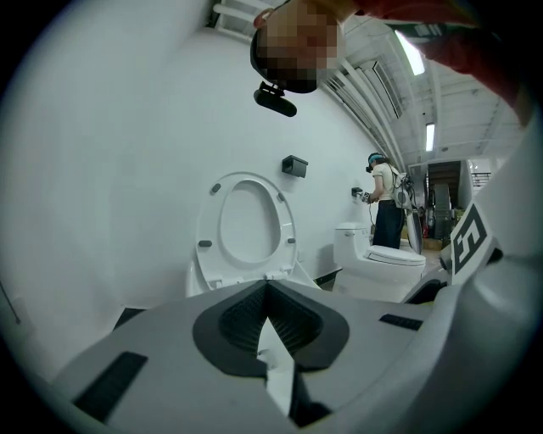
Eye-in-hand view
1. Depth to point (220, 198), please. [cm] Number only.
39.9
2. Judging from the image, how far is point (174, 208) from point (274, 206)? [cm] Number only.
51.3
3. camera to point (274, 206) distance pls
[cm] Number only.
49.7
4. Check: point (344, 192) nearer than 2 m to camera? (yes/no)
Yes.
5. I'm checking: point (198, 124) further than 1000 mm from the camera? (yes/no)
No.
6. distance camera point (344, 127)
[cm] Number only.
148.6
